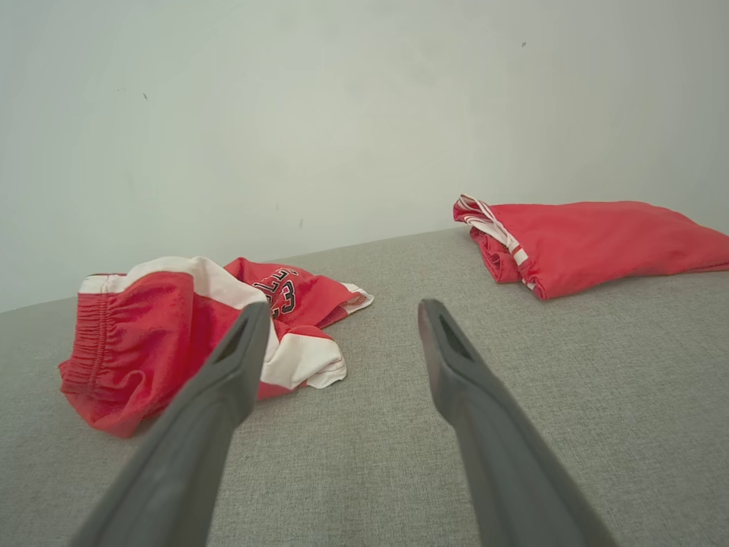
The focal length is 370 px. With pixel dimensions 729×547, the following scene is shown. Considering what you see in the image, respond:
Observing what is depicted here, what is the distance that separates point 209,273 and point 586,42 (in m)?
0.604

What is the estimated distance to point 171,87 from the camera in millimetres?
574

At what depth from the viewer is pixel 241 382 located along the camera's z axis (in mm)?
82

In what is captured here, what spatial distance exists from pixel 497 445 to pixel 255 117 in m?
0.620

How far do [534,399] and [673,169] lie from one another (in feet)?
2.003

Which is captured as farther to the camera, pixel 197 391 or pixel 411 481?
pixel 411 481

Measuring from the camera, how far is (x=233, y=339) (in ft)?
0.304

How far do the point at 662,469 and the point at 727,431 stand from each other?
4.6cm

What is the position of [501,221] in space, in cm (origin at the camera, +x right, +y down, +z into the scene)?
(14.5, -5.5, 39.9)

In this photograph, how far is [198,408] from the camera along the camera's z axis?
2.78 inches

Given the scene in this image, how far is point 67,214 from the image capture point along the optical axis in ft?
2.129

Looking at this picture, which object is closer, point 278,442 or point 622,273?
point 278,442

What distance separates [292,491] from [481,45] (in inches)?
23.81

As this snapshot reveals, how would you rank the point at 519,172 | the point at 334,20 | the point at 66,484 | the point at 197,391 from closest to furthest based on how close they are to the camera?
the point at 197,391 < the point at 66,484 < the point at 334,20 < the point at 519,172

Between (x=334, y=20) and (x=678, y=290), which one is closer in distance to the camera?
(x=678, y=290)

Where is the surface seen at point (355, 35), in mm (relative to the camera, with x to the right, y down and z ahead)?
(-13, -337, 548)

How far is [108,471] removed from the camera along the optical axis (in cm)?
22.1

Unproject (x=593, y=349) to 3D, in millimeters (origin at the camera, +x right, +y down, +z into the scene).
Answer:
(152, 50, 244)

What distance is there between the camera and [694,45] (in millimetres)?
539

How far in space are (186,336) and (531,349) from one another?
0.231 m

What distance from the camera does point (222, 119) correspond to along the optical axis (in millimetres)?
591

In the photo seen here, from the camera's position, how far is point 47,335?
0.399m

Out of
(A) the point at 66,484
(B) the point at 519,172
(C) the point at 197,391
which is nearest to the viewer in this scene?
(C) the point at 197,391
